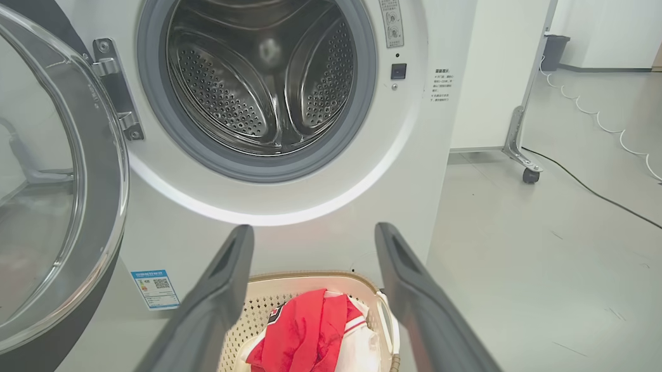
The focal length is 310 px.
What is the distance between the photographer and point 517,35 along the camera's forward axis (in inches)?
36.82

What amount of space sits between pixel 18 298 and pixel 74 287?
0.144 ft

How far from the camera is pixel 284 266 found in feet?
1.833

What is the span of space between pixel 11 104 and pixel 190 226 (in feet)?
0.997

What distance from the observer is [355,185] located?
0.507 meters

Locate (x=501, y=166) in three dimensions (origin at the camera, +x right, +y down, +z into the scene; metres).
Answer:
(0.613, -0.067, 1.156)

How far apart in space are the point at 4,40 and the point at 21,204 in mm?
128

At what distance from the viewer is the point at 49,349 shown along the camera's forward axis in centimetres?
27.0

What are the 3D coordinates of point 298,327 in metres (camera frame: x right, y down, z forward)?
(-0.048, 0.206, 0.451)

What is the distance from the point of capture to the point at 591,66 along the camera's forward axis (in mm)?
2458

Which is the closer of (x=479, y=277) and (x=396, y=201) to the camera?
(x=396, y=201)

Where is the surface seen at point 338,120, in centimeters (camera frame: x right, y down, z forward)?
(1.2, -9.7, 46.5)

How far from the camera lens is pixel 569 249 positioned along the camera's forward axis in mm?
780

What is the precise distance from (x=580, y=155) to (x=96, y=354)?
160.3 centimetres

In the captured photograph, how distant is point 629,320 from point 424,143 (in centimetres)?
55.0

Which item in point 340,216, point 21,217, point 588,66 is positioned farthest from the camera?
point 588,66

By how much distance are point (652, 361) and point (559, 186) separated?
24.12 inches

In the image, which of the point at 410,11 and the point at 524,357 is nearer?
the point at 410,11

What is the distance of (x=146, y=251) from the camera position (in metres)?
0.503

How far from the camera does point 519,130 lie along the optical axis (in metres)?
1.137

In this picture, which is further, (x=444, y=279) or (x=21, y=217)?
(x=444, y=279)

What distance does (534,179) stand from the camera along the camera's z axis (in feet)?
3.484

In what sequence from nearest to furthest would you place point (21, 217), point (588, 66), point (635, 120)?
point (21, 217) → point (635, 120) → point (588, 66)
